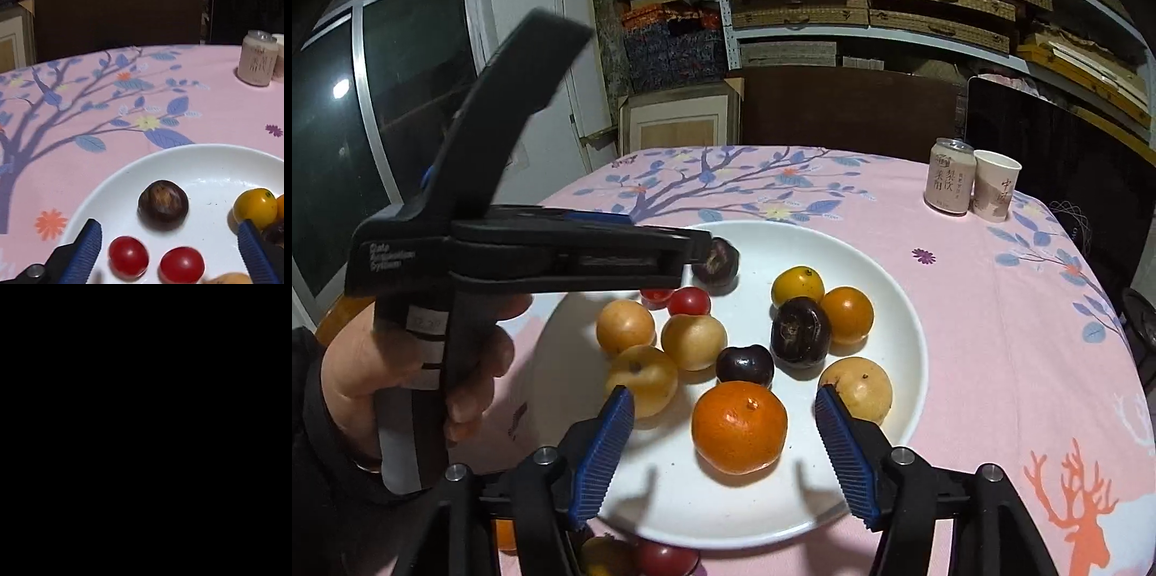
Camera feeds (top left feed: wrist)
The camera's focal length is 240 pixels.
How far is the dark fruit at (163, 205) from where the picture was taken?

The dark fruit at (163, 205) sits about 19.0 cm away.

To pick up the dark fruit at (163, 205), how wide is it across?

It's about 4.1 cm across.

